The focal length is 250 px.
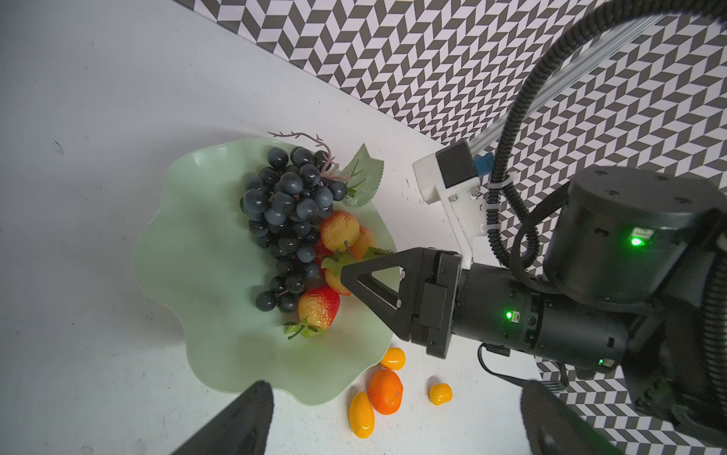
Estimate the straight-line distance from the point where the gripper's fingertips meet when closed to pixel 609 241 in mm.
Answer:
124

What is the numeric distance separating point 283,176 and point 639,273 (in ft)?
0.748

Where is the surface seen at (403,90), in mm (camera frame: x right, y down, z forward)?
(49, -295, 539)

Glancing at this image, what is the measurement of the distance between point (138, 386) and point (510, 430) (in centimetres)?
52.4

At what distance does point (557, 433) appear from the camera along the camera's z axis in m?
0.074

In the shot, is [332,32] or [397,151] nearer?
[332,32]

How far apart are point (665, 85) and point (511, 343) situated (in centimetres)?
69.1

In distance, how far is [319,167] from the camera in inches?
9.04

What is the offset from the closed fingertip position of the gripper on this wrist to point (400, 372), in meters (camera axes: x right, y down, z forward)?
(0.025, 0.111, 0.234)

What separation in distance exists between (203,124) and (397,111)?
1.383 feet

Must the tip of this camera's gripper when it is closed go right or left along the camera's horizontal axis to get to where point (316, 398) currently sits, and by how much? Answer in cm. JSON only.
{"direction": "left", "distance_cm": 4.9}

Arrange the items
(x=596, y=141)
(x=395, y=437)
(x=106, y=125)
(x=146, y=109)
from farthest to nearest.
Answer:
(x=596, y=141)
(x=395, y=437)
(x=146, y=109)
(x=106, y=125)

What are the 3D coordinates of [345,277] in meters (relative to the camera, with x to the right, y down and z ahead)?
(-0.031, 0.032, 0.227)

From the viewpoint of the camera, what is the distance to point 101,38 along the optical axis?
0.748 ft

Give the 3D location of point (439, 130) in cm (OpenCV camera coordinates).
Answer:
(15.7, -27.4, 68.1)

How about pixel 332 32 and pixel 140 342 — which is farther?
pixel 332 32

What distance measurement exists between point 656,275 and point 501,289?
75 mm

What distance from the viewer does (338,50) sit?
0.424m

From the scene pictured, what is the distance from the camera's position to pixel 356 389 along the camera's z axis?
0.279 meters

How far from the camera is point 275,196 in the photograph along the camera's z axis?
0.672 feet

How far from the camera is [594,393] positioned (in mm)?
585

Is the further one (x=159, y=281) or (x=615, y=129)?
(x=615, y=129)

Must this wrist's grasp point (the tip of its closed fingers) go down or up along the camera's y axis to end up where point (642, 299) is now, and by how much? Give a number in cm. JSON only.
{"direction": "up", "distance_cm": 2.1}

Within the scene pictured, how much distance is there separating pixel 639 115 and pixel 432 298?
69.2 centimetres

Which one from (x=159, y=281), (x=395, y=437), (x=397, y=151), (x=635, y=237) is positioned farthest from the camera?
(x=397, y=151)

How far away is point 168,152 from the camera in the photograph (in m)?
0.230

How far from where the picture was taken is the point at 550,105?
0.654m
